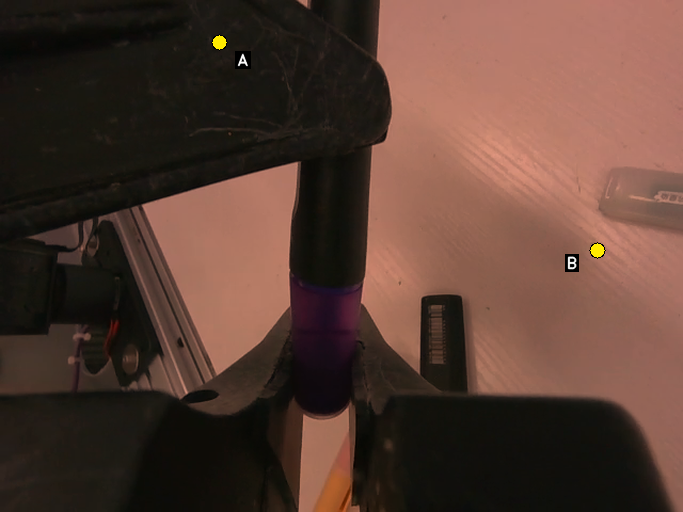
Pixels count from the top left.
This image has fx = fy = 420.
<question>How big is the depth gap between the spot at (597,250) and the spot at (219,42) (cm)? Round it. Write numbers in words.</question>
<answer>fourteen centimetres</answer>
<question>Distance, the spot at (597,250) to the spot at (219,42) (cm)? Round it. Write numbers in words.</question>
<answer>twenty centimetres</answer>
